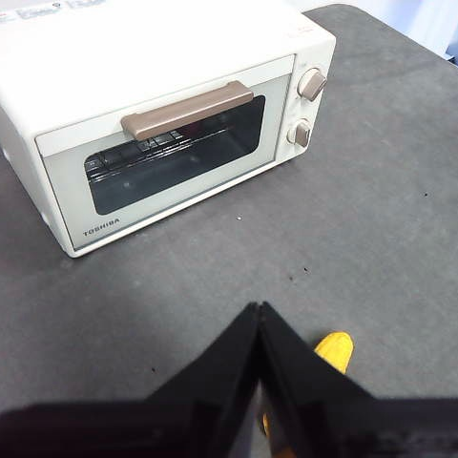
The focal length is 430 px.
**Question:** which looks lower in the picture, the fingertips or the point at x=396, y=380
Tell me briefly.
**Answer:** The point at x=396, y=380 is lower in the picture.

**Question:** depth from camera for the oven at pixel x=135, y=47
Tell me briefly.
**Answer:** 17.7 inches from the camera.

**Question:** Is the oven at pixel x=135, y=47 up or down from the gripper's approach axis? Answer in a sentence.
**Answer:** It's up in the gripper's frame.

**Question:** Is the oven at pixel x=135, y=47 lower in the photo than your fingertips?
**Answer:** No.

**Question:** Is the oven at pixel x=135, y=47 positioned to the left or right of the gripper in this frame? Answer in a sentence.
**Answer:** It's left for the oven at pixel x=135, y=47.

